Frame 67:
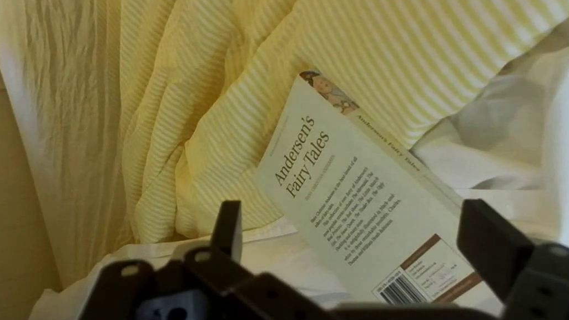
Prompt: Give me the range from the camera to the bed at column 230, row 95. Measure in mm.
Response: 382 millimeters

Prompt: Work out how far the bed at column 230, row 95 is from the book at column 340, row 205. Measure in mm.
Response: 148 millimeters

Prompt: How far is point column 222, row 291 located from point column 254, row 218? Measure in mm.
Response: 351 millimeters

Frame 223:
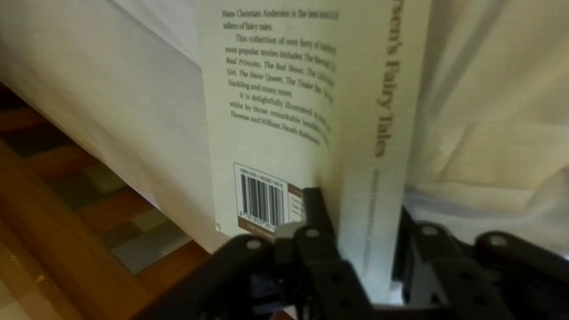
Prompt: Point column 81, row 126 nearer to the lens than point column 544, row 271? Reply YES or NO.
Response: NO

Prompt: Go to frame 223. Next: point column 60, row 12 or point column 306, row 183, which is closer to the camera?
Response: Point column 306, row 183

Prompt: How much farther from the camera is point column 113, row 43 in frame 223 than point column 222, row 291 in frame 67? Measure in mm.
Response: 245 millimeters

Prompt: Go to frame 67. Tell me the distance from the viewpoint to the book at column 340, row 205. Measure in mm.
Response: 326 millimeters

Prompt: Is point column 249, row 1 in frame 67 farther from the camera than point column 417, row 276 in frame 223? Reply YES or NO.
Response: YES

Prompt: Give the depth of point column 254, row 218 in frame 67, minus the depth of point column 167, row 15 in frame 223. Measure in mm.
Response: 159 millimeters

